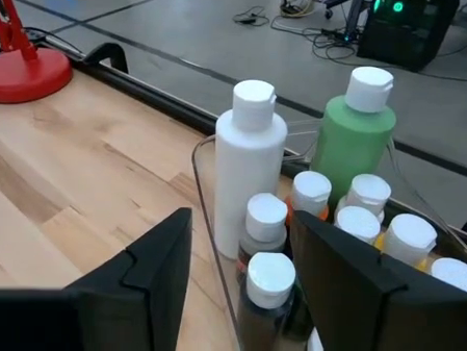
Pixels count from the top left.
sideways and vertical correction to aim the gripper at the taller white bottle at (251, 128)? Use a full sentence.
The sideways and vertical offset from the gripper's axis to the taller white bottle is 1.5 centimetres to the right and 0.1 centimetres up.
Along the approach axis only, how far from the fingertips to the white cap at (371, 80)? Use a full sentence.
The fingertips would come level with the white cap at (371, 80) after a forward move of 13.4 centimetres.
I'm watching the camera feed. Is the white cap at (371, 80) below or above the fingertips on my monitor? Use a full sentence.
In the picture, the white cap at (371, 80) is above the fingertips.
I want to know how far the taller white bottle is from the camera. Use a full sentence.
The depth at the taller white bottle is 22.0 centimetres.
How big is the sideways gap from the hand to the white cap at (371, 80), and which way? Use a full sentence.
The side-to-side move that centers the gripper on the white cap at (371, 80) is 9.5 centimetres to the right.
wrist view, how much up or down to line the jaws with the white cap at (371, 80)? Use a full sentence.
In tool coordinates, the vertical delta from the gripper's pointing axis to the white cap at (371, 80) is 3.0 centimetres up.
